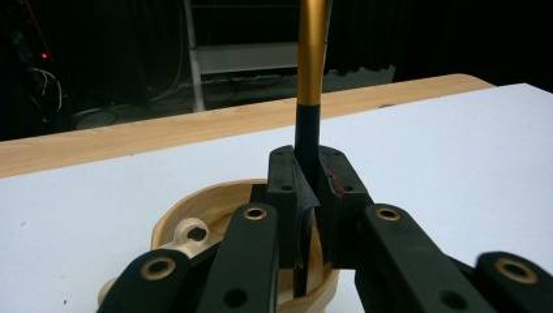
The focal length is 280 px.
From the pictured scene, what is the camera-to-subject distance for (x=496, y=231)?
0.220 m

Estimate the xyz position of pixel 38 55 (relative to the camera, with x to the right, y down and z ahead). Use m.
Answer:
(-1.209, -0.514, 1.423)

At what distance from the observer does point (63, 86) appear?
1471mm

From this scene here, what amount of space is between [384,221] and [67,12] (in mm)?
1725

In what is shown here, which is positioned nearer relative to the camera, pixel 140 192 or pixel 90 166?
pixel 140 192

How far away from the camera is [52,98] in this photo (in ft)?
4.607

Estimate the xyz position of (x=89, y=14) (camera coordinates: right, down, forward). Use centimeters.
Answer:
(-84.6, -63.9, 126.4)

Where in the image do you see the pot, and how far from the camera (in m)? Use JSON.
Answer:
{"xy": [213, 206], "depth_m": 0.130}

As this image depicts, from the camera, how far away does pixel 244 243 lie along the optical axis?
6.1 centimetres

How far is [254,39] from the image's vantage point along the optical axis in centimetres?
162.8

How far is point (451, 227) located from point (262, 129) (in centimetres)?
22.2

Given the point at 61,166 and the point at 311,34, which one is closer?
the point at 311,34

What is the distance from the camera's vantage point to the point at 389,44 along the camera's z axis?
7.648ft

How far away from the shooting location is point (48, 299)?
0.545 feet

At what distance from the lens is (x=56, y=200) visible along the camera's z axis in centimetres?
22.6

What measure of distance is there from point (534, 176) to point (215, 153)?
31.3 centimetres

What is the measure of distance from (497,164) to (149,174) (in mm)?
342

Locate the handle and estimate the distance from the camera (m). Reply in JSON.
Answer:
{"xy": [309, 78], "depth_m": 0.091}

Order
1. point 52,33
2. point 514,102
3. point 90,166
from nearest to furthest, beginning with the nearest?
point 90,166, point 514,102, point 52,33
